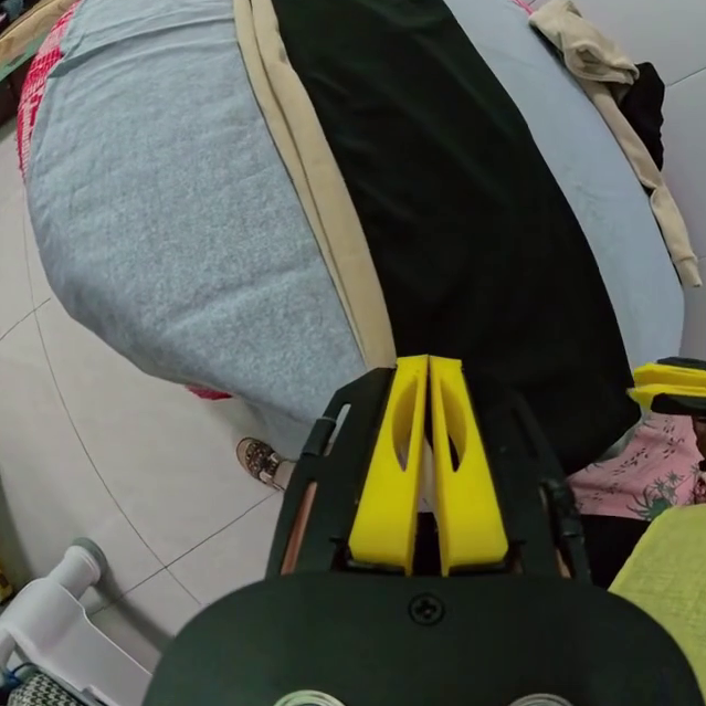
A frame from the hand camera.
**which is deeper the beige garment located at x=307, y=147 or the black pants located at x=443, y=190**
black pants

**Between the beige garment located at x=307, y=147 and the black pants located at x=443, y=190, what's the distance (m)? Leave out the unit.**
0.10

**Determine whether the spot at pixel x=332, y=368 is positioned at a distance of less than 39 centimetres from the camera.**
yep

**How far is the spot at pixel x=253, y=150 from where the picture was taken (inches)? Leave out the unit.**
7

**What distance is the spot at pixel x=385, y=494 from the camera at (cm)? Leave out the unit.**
7

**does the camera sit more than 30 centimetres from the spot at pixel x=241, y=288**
nope

